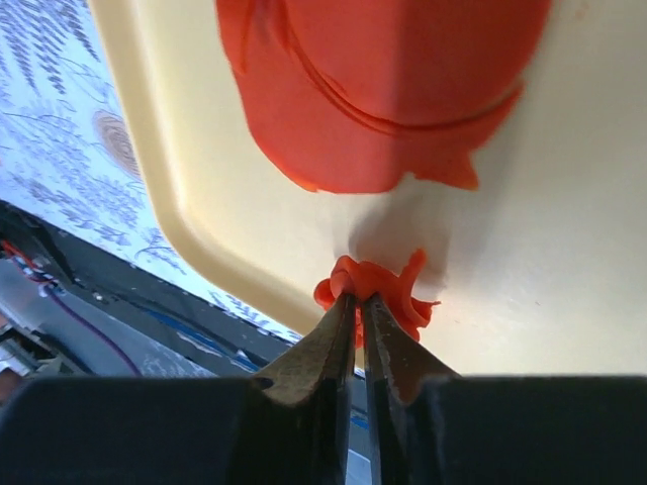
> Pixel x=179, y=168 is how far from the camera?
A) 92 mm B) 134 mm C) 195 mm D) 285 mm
C
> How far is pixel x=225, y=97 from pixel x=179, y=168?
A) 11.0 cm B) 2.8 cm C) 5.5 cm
C
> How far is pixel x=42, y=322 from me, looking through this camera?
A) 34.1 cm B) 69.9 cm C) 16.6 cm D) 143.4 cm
B
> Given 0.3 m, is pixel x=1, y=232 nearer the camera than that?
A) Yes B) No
B
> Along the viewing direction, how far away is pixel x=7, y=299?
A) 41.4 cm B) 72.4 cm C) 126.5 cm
B
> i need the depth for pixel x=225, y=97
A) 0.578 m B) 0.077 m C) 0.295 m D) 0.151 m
D
